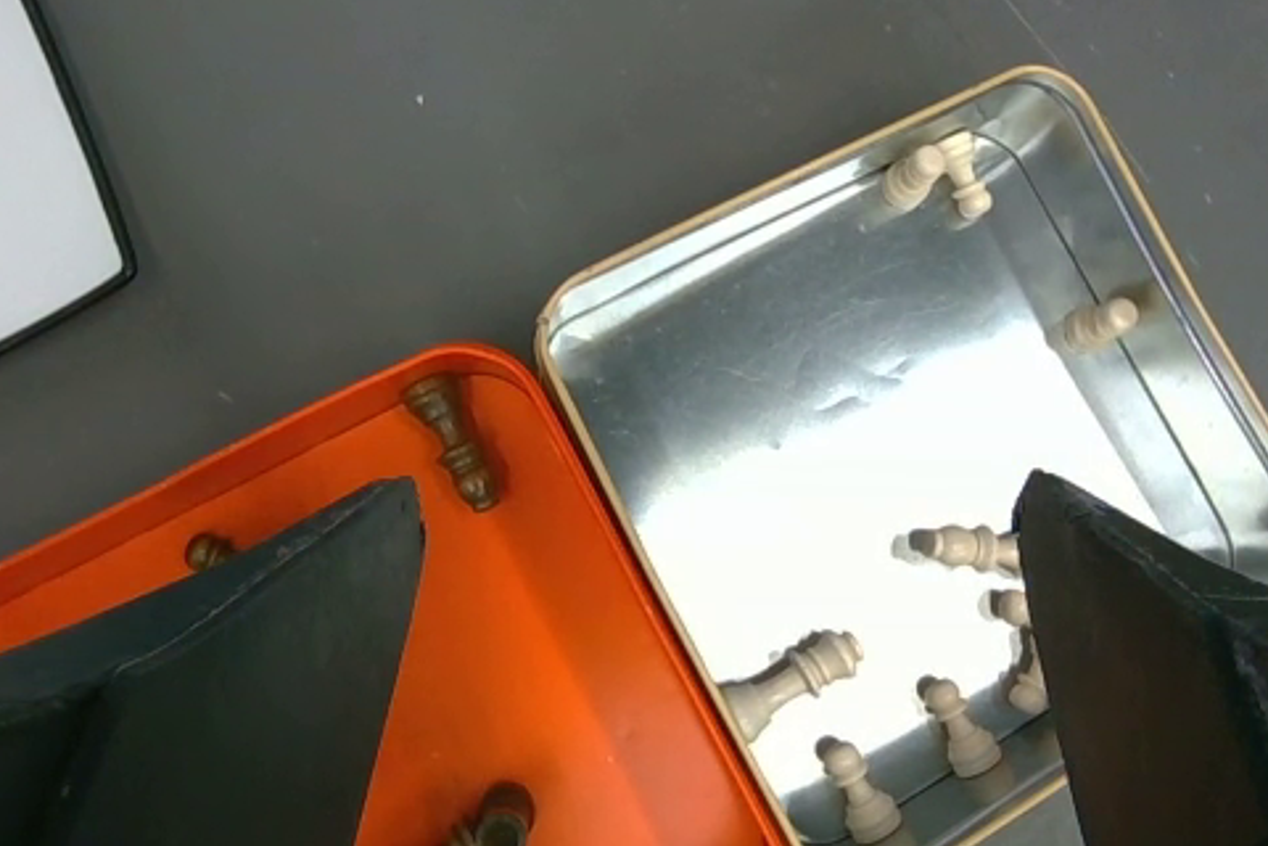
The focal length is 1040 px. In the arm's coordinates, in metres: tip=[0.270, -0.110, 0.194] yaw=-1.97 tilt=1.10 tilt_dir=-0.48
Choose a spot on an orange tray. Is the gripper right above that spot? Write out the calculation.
Orange tray: pixel (616, 741)
Going straight down, the gripper lands at: (653, 550)
Gap right in the image ≈ -0.007 m
Gap up in the image ≈ -0.054 m
Image right, in the arm's axes = (cos(yaw), sin(yaw)) = (cos(-1.97), sin(-1.97)) = (-0.389, -0.921)
Image up, in the arm's axes = (-sin(yaw), cos(yaw)) = (0.921, -0.389)
Move = gap right × image right + gap up × image up = -0.007 × (-0.389, -0.921) + (-0.054) × (0.921, -0.389) = (-0.047, 0.027) m
Target = tip + move = (0.270, -0.110) + (-0.047, 0.027) = (0.223, -0.083) m
Length of the move = √((-0.047)² + 0.027²) = 0.054 m
Lined up (within 0.02 m)? 0.054 ≥ 0.02, so no
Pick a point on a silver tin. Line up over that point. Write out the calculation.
Silver tin: pixel (907, 400)
Going straight down, the gripper lands at: (653, 550)
Gap right in the image ≈ 0.086 m
Gap up in the image ≈ 0.051 m
Image right, in the arm's axes = (cos(yaw), sin(yaw)) = (cos(-1.97), sin(-1.97)) = (-0.389, -0.921)
Image up, in the arm's axes = (-sin(yaw), cos(yaw)) = (0.921, -0.389)
Move = gap right × image right + gap up × image up = 0.086 × (-0.389, -0.921) + 0.051 × (0.921, -0.389) = (0.014, -0.099) m
Target = tip + move = (0.270, -0.110) + (0.014, -0.099) = (0.284, -0.209) m
Length of the move = √(0.014² + (-0.099)²) = 0.100 m
Lined up already (within 0.02 m)? 0.100 ≥ 0.02, so no
